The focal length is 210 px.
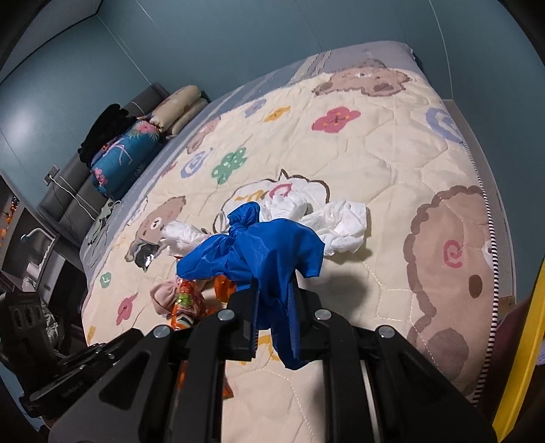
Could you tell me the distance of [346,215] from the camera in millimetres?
178

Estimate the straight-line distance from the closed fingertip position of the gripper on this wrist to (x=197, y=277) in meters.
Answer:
0.060

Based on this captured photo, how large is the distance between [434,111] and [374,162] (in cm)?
16.0

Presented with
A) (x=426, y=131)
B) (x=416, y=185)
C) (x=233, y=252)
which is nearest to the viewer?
(x=233, y=252)

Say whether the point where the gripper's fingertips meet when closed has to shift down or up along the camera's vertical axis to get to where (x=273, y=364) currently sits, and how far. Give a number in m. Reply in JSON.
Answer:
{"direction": "down", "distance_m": 0.081}

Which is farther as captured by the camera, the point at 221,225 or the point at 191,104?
the point at 191,104

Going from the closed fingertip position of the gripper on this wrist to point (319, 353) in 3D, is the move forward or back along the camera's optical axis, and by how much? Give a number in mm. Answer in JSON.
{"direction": "back", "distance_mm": 67}

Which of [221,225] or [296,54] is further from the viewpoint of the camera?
[296,54]

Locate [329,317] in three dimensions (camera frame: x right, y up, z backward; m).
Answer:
(0.022, -0.038, -0.075)

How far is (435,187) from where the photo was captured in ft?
0.513

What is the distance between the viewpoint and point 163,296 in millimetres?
242

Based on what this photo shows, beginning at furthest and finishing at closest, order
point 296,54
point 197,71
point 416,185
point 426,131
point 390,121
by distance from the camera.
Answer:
1. point 197,71
2. point 296,54
3. point 390,121
4. point 426,131
5. point 416,185

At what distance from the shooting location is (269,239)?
11.7cm

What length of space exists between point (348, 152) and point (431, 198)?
0.418 ft

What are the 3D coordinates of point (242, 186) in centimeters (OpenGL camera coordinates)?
(-5.1, 5.6, -33.7)

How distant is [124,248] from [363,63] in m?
0.874

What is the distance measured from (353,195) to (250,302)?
162mm

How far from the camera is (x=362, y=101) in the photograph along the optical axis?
0.974ft

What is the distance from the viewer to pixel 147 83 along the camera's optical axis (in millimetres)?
1755

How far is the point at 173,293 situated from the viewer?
0.247 metres

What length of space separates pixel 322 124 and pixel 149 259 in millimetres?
410

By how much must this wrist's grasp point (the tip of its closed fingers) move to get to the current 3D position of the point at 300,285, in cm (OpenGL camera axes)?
(2.3, -2.2, -5.4)

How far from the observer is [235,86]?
1574mm

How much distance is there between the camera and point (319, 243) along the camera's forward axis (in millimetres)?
136

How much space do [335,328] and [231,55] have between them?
190.1 centimetres

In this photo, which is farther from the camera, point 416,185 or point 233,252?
point 416,185

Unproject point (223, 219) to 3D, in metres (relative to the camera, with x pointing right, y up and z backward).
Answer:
(-0.075, 0.002, -0.310)
